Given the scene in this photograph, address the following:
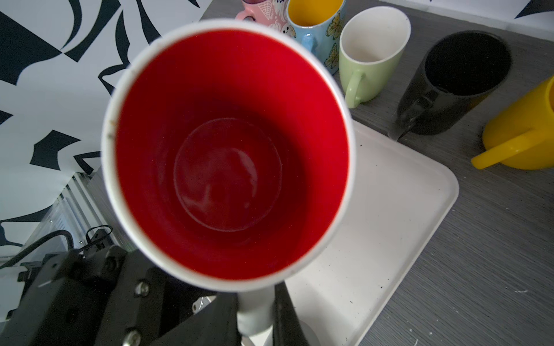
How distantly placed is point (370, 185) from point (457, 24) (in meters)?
0.293

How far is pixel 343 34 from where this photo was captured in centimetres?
26.8

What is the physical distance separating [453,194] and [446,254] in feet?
0.250

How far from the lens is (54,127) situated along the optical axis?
1.582 ft

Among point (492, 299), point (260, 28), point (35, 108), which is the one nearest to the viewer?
point (260, 28)

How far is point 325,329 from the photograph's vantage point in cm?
28.2

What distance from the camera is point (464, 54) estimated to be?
0.240 metres

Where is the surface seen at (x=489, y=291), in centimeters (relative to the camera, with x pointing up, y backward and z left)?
(-13.4, -23.9, -27.8)

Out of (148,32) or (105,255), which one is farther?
(148,32)

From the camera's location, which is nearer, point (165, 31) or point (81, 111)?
point (81, 111)

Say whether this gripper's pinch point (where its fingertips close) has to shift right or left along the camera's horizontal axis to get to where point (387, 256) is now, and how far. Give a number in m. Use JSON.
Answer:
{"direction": "right", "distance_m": 0.178}

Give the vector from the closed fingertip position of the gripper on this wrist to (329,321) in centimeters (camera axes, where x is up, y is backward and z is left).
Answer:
(-15.1, -18.8, -9.6)

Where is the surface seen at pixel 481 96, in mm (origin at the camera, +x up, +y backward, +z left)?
(79, -207, -232)

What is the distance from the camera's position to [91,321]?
3.80 inches

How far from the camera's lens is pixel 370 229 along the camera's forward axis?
293mm

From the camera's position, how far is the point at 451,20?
0.326 m

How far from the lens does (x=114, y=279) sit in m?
0.106

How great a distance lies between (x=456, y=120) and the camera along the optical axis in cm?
25.6

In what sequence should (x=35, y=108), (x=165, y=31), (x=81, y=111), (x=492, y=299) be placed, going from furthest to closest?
(x=165, y=31)
(x=81, y=111)
(x=35, y=108)
(x=492, y=299)

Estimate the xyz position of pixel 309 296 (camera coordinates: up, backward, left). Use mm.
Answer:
(-176, -298, -70)

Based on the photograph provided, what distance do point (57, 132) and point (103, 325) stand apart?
622mm

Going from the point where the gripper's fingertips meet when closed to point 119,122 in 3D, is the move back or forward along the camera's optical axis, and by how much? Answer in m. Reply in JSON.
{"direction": "back", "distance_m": 0.036}

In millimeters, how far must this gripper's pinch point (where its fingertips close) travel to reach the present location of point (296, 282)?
247

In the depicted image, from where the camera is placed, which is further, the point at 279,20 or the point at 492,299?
the point at 279,20

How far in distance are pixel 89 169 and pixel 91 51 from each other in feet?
1.029

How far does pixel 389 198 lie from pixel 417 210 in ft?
0.118

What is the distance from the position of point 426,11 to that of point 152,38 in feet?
2.086
